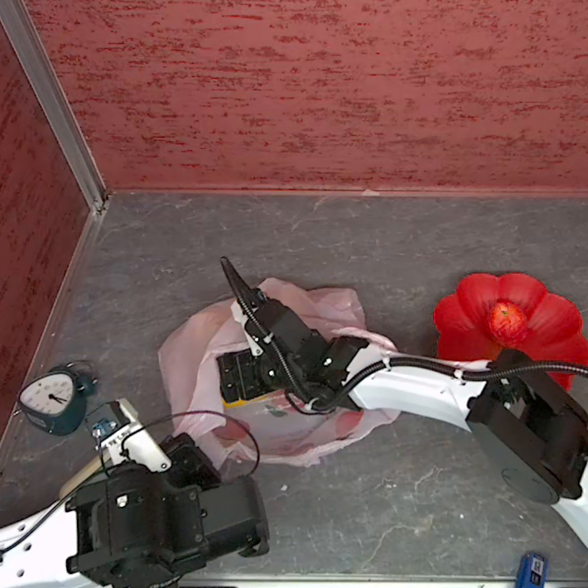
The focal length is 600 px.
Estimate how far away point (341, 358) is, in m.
0.713
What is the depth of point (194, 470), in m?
0.638
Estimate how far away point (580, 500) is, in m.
0.577
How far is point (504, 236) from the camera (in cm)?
118.2
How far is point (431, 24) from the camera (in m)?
0.971
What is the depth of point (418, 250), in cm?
115.9
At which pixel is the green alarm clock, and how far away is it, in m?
(54, 400), 0.903 m
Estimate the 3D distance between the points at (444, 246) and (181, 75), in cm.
57.2
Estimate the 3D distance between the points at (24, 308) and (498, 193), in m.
0.930
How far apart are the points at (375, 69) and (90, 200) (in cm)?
66.1
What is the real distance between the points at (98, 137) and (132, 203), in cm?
14.5
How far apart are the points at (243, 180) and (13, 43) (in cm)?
46.8
